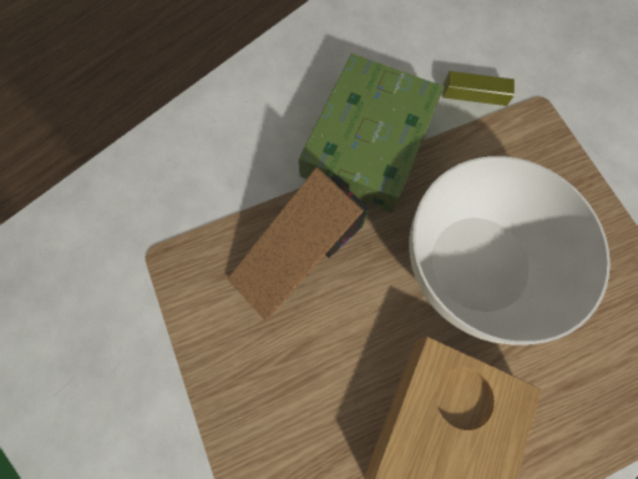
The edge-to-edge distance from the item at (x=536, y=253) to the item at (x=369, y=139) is 1.9 cm.
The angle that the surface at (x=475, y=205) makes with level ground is 44 deg.
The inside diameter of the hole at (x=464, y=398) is 4.3 cm.
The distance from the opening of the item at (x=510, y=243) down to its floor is 5.8 cm.
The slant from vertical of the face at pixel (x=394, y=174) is 90 deg.
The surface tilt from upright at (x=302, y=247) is 58 deg.
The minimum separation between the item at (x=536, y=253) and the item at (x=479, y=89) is 10.5 cm.
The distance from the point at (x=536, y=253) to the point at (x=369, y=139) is 17.7 cm.
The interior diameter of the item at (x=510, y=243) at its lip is 14.2 cm.
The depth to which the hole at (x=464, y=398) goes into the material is 0.9 cm.
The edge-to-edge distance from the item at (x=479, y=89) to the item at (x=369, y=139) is 1.7 cm.
